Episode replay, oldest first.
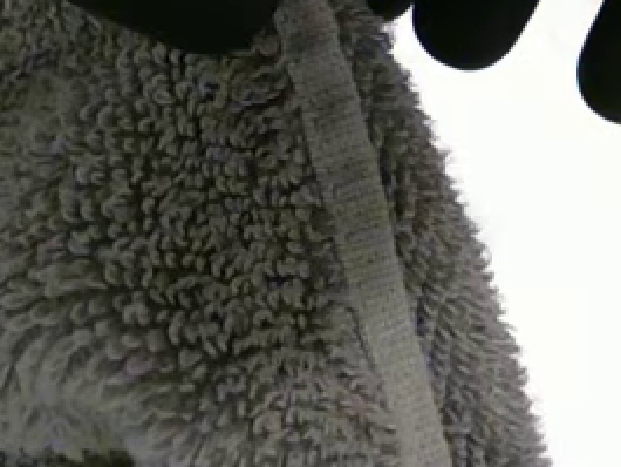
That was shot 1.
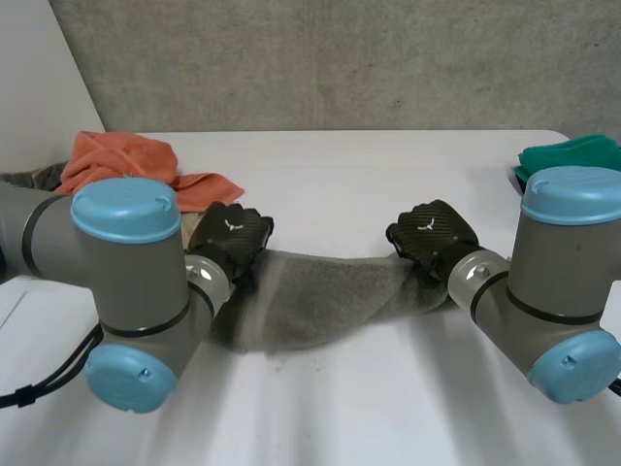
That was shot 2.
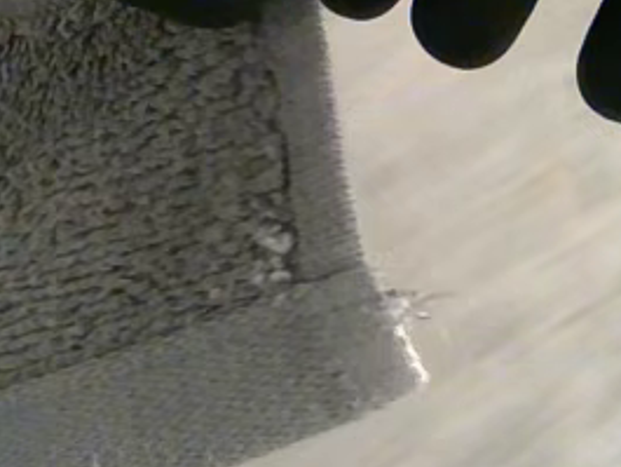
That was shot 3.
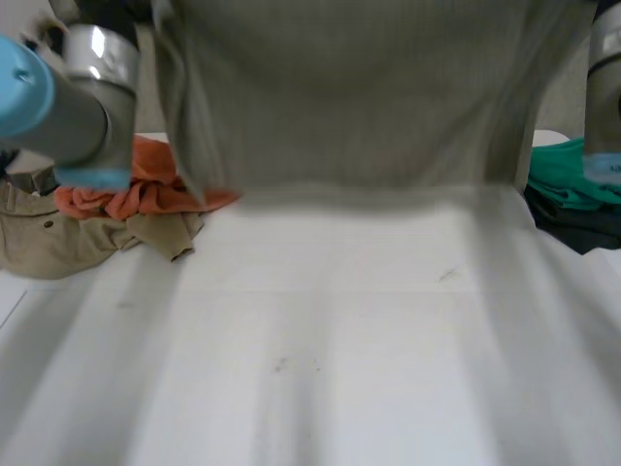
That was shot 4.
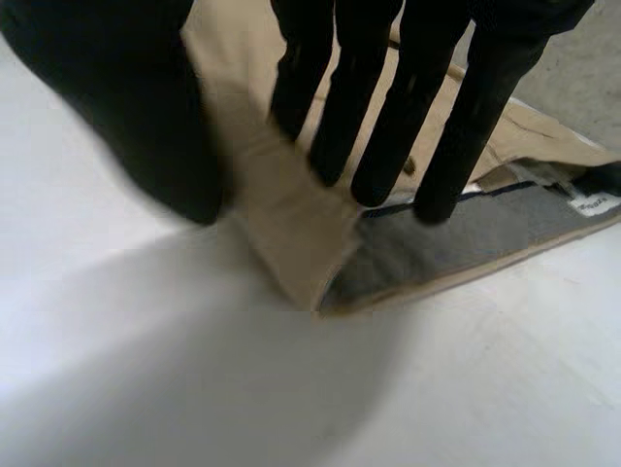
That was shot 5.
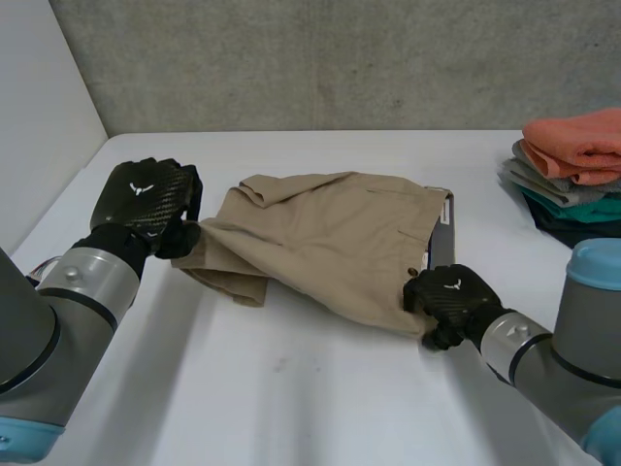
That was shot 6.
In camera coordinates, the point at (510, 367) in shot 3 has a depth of 26 inches.
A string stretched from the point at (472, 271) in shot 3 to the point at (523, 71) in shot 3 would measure 6 inches.
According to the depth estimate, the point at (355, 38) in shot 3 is 23 inches from the camera.
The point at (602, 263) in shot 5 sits 9 inches from the camera.
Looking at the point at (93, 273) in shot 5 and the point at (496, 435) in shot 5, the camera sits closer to the point at (496, 435) in shot 5.
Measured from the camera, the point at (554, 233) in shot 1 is 13 inches away.
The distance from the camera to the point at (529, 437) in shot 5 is 5 inches.
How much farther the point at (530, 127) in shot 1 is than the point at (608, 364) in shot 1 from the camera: 2 inches.
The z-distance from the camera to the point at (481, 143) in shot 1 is 13 inches.
